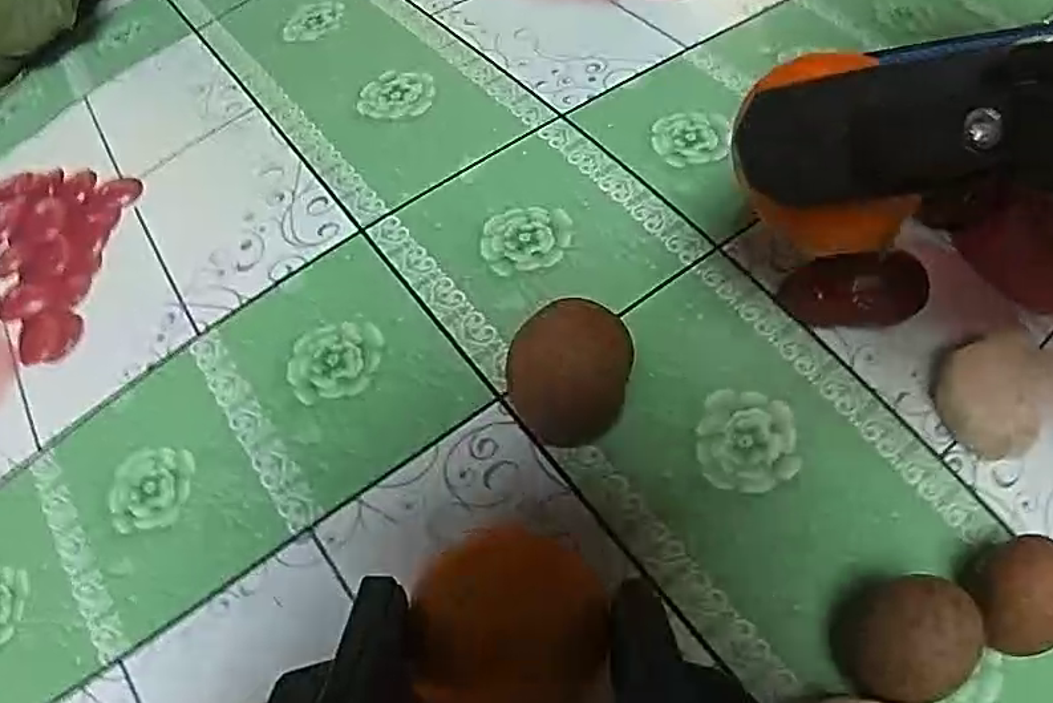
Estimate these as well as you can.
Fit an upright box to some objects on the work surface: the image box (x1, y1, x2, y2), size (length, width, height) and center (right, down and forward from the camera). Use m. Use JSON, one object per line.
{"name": "round brown fruit", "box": [506, 298, 635, 447], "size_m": [0.020, 0.019, 0.023], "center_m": [0.009, 0.006, 0.147]}

